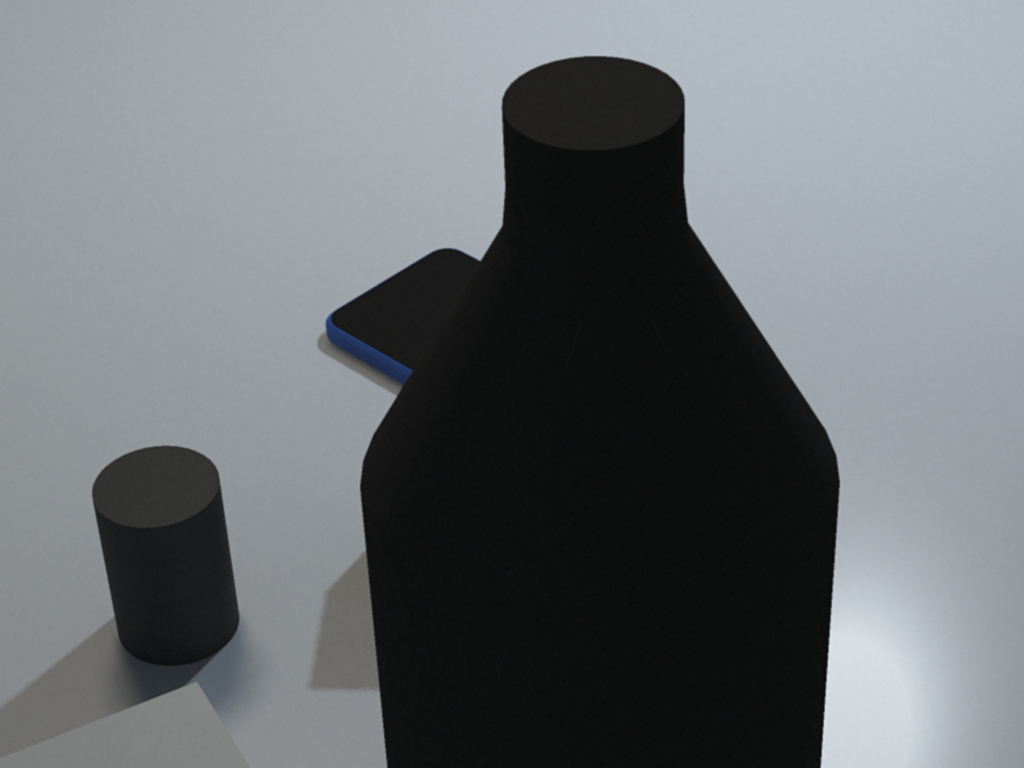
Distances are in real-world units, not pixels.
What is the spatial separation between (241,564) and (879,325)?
0.254m

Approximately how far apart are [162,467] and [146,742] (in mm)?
94

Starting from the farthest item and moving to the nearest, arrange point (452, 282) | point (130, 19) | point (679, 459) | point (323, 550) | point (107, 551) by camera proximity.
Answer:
1. point (130, 19)
2. point (452, 282)
3. point (323, 550)
4. point (107, 551)
5. point (679, 459)

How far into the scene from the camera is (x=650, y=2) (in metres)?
1.052

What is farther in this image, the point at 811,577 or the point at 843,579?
the point at 843,579

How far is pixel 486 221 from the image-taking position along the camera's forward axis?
915 mm

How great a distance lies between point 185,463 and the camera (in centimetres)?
71.2

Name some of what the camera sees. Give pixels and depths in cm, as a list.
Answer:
- cylinder [167, 554]: 69.6 cm

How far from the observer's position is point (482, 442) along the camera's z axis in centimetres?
39.5

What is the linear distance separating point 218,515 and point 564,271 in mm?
341

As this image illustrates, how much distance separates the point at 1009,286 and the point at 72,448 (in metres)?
0.349

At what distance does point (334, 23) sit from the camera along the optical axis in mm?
1047

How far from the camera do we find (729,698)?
0.410m

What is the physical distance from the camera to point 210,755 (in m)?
0.651

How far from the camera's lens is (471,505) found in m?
0.397

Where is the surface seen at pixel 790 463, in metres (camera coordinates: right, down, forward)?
(0.049, 0.014, 0.407)

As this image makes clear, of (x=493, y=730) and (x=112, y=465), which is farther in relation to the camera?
(x=112, y=465)

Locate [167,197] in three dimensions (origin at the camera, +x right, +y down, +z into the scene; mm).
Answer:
(-139, -75, 937)
